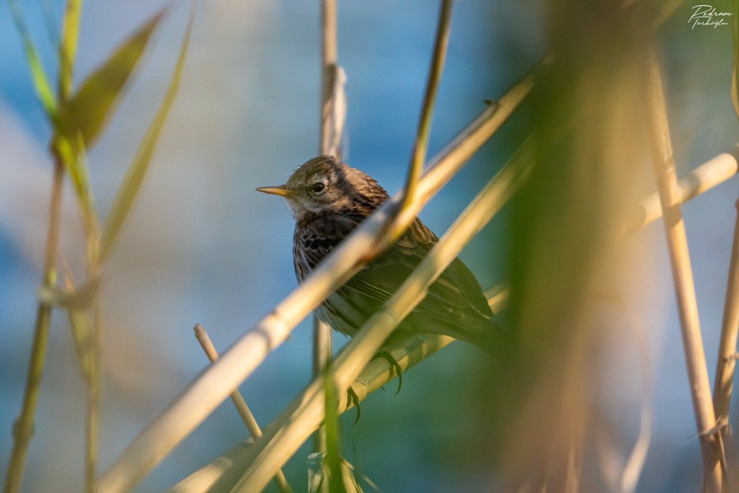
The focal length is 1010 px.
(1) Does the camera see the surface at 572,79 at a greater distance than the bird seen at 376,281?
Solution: No
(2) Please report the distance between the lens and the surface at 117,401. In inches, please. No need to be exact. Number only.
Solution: 13
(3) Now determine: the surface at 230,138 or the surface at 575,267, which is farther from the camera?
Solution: surface at 230,138
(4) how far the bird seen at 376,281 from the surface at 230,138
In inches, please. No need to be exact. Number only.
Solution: 3
